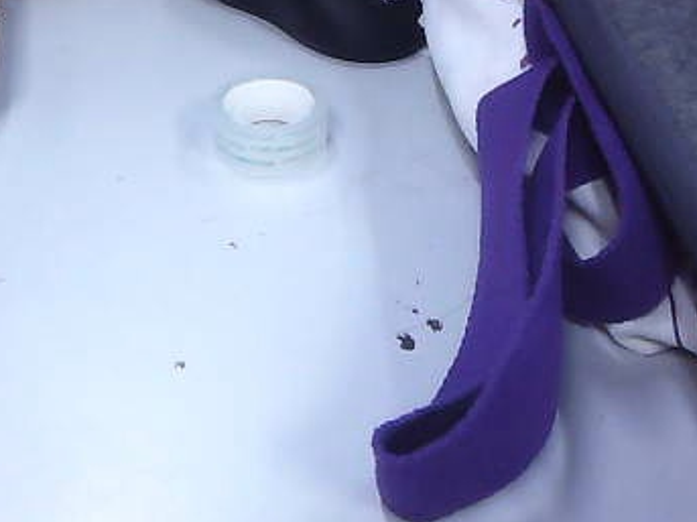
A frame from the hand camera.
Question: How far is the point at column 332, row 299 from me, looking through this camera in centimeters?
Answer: 30.1

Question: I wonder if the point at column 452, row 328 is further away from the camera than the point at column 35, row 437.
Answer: Yes.

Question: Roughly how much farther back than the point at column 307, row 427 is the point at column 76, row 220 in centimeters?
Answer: 6.1

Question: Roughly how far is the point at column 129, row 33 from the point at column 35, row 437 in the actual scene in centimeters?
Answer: 23.2

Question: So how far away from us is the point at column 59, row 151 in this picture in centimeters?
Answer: 35.4

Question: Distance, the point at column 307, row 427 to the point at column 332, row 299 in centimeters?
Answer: 5.1

